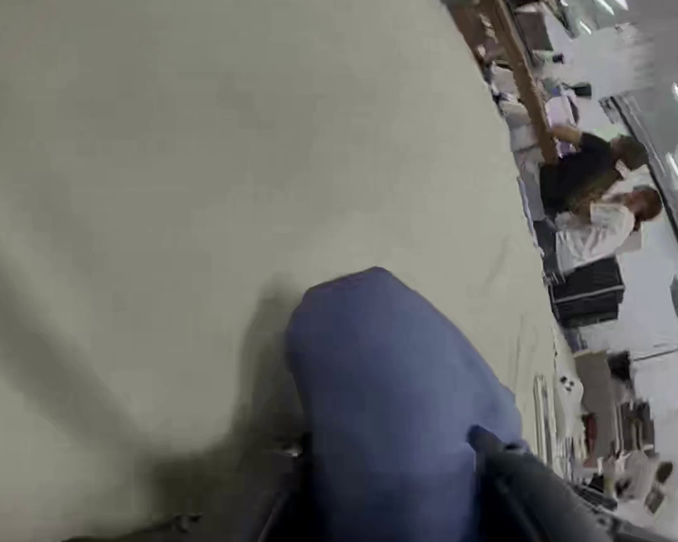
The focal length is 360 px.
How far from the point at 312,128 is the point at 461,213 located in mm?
185

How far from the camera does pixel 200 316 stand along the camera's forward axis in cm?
8.5

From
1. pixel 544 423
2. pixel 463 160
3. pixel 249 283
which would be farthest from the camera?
pixel 544 423

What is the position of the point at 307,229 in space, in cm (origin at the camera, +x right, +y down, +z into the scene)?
(-1.1, -1.5, 12.5)

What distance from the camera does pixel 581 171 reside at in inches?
51.27

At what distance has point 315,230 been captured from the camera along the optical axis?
12.8 cm

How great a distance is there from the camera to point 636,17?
148.43 inches

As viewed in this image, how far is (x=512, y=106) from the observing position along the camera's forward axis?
355.3 centimetres

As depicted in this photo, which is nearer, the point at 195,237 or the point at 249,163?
the point at 195,237

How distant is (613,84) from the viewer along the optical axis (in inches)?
179.43

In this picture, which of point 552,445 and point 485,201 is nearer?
point 485,201

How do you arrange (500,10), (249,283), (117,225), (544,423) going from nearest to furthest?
(117,225) < (249,283) < (544,423) < (500,10)

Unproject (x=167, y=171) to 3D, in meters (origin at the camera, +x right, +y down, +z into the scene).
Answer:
(-0.045, -0.026, 0.085)

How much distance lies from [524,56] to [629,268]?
5.666 metres

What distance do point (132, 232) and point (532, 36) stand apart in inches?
78.70

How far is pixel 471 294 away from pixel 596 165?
149.9cm

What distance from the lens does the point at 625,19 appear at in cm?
394.4

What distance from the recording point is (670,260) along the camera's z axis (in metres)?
4.426

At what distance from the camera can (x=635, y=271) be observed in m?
4.722

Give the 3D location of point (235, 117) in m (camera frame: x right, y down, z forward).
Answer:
(-0.035, -0.050, 0.109)

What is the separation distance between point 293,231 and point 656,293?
700.7cm

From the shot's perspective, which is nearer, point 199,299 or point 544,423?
point 199,299
